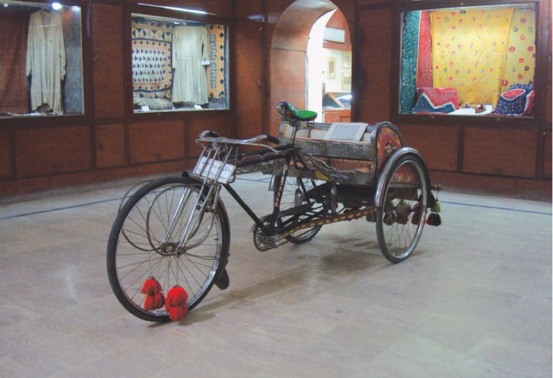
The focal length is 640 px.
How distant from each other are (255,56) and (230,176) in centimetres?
543

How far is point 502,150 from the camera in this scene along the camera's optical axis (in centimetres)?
642

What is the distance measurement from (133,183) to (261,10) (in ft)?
9.00

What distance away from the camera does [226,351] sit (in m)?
2.66

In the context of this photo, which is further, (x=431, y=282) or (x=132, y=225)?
(x=132, y=225)

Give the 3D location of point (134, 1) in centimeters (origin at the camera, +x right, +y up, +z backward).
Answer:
(-157, 207, -710)

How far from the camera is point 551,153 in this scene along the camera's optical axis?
242 inches

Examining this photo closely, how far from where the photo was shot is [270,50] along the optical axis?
8133 mm

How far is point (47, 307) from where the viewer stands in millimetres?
3188

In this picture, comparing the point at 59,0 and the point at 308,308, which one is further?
the point at 59,0

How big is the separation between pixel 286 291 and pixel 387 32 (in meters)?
4.43

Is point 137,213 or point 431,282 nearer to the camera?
point 431,282

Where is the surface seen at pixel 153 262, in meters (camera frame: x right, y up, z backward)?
(-0.76, -0.46, -3.98)

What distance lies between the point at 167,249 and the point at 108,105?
4413 millimetres

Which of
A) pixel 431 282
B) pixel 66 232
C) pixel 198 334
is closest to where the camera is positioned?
pixel 198 334

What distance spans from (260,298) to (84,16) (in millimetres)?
4453

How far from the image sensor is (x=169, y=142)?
771 centimetres

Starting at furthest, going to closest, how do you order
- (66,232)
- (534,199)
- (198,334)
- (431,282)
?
(534,199) → (66,232) → (431,282) → (198,334)

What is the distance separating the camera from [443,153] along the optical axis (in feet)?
22.2

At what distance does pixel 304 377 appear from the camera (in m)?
2.42

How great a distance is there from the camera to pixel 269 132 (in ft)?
27.0

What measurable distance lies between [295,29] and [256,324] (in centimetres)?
605

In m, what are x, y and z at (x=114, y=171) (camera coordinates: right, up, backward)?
(-1.79, 0.20, -7.09)
